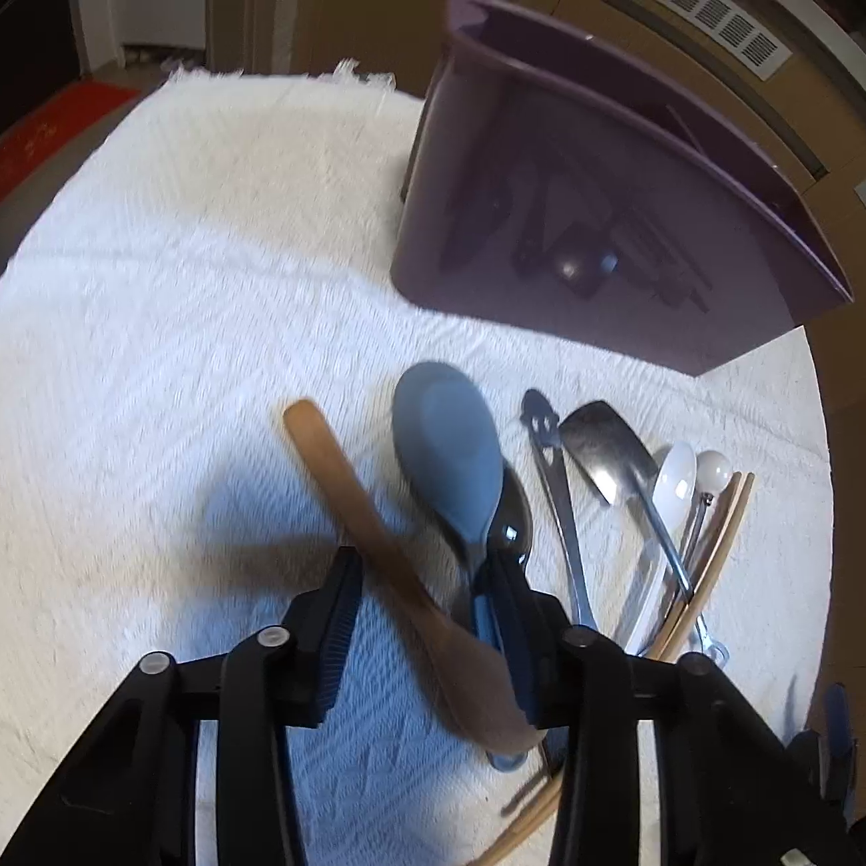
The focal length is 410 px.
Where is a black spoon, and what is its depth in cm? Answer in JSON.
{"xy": [512, 520], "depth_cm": 13.8}
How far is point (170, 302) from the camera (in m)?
0.130
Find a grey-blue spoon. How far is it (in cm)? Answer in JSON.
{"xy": [449, 453], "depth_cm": 12.6}
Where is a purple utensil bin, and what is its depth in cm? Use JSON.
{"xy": [617, 220], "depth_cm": 9.6}
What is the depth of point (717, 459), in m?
0.163
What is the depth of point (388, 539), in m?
0.129
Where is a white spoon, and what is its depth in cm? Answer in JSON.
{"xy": [673, 480], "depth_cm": 15.9}
